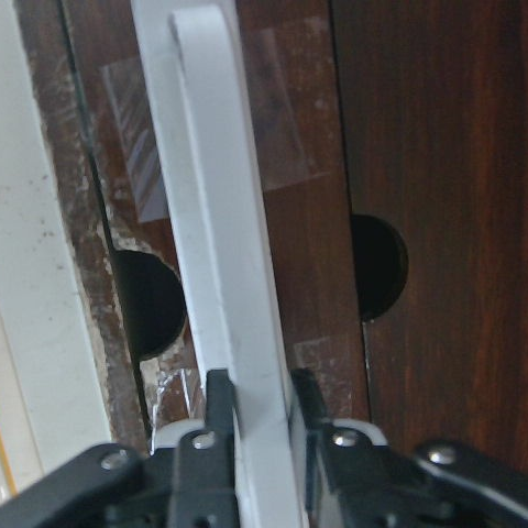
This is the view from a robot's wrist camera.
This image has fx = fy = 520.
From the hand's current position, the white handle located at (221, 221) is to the left.
